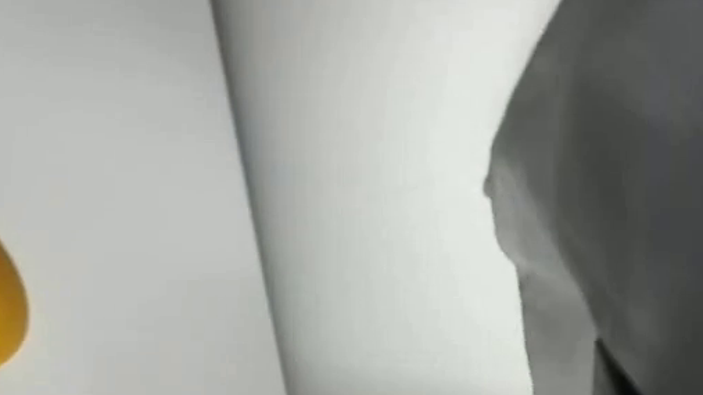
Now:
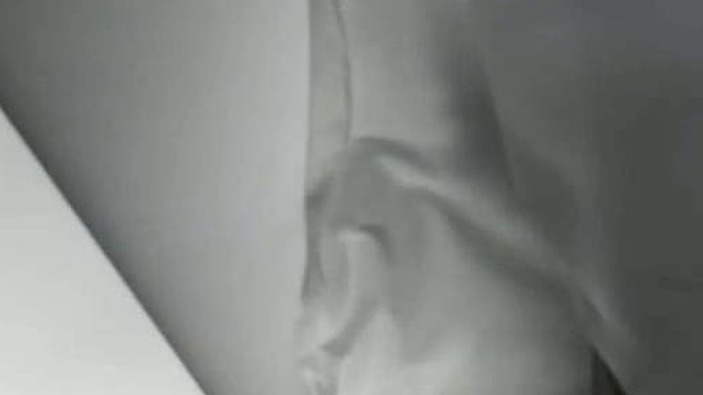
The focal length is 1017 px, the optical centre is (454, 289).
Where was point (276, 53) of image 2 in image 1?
[447, 50]
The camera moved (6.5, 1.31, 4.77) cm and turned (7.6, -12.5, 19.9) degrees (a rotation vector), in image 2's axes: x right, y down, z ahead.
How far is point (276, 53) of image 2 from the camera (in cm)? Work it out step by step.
Same point in image 1: (447, 50)
Lens distortion: small
With the camera's turn undone = (447, 50) rotated by (-7.6, 12.5, -19.9) degrees = (607, 163)
Parallax in x = 607 - 276 = 331 px
Pixels from centre = 607 - 454 = 153 px
Depth = (focal length · move right - pixels from centre · move ahead) / parallax = (1017 · 6.5 - 153 · 4.77) / 331 = (6610.5 - 729.81) / 331 = 5880.69 / 331 = 17.8 cm
